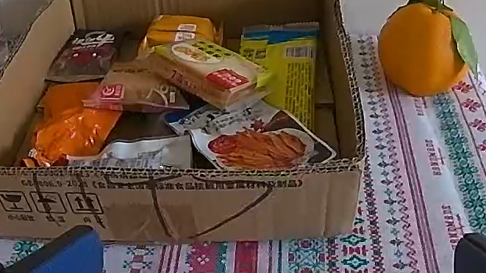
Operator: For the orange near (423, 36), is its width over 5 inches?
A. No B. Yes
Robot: A
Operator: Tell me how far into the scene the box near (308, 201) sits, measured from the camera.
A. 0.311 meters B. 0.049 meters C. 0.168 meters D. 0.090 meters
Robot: A
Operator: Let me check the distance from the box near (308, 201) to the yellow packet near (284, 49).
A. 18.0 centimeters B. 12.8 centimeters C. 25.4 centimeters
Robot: A
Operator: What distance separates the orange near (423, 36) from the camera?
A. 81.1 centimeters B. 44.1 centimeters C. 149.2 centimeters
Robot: B
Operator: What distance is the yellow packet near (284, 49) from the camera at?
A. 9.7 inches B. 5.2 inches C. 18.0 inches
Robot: C
